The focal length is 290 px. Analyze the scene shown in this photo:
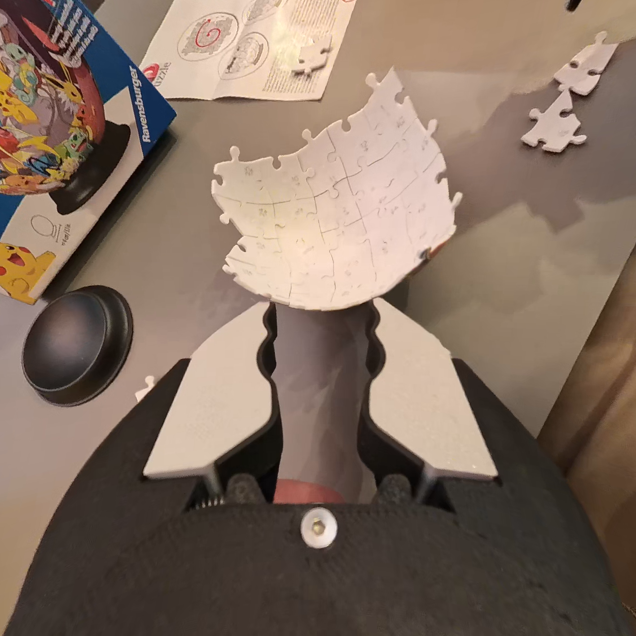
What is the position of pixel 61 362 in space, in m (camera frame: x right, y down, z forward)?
(-0.177, 0.032, 0.201)

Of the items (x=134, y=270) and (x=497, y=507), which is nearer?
(x=497, y=507)

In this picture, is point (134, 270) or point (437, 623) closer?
point (437, 623)

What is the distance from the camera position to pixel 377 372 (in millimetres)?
96

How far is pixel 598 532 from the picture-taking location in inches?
5.26

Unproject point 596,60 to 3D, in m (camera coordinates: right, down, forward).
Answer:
(0.173, -0.159, 0.184)

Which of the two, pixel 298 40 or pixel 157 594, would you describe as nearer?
pixel 157 594

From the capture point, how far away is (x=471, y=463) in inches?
2.41

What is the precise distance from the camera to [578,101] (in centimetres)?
18.2

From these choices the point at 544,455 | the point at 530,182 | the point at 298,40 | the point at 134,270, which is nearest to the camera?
the point at 544,455

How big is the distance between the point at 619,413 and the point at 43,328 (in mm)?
362

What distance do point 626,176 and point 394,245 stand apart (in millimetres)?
137

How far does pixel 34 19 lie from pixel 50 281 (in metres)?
0.170

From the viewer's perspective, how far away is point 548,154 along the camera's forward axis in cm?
17.6

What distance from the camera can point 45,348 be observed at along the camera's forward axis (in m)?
0.208

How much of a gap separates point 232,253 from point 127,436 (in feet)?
0.352

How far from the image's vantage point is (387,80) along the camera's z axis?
15.3 cm

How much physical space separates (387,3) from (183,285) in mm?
283

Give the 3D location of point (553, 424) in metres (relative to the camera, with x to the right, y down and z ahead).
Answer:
(0.124, 0.057, 0.151)

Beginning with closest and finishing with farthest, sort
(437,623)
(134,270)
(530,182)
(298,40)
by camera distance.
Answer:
(437,623) < (530,182) < (134,270) < (298,40)

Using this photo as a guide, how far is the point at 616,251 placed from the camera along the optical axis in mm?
152

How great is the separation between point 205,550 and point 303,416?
12.2 cm

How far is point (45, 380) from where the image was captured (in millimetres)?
200
